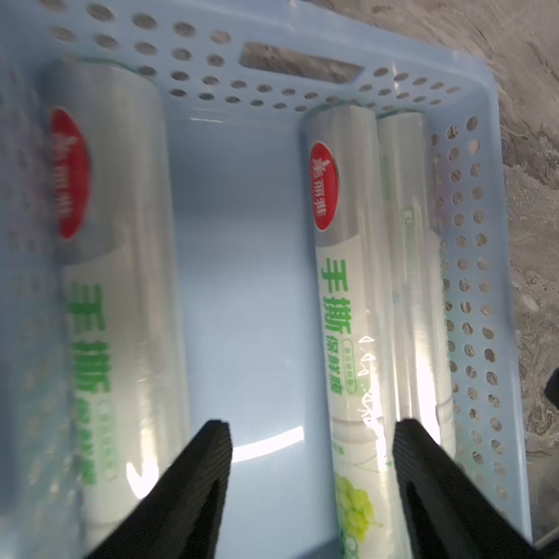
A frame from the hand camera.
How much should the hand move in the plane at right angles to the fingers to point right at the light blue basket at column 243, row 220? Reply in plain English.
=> You'd go 1.7 inches to the left and 0.9 inches up.
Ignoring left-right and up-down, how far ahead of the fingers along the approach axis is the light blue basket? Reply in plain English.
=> 4.8 inches in the pointing direction.
